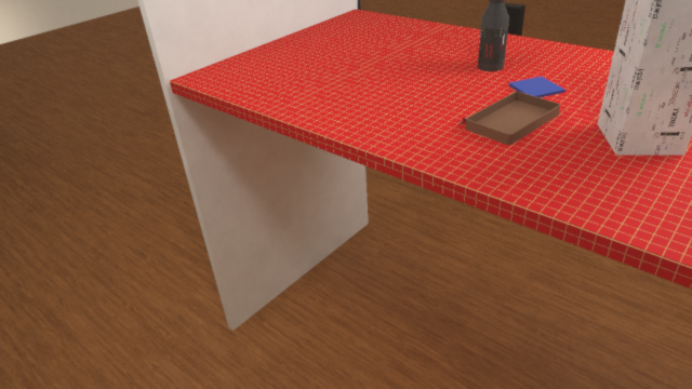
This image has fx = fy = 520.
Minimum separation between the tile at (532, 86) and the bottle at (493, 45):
7.2 cm
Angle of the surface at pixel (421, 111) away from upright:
90 deg
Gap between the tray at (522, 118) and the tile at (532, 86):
1.9 cm
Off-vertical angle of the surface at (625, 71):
0 deg
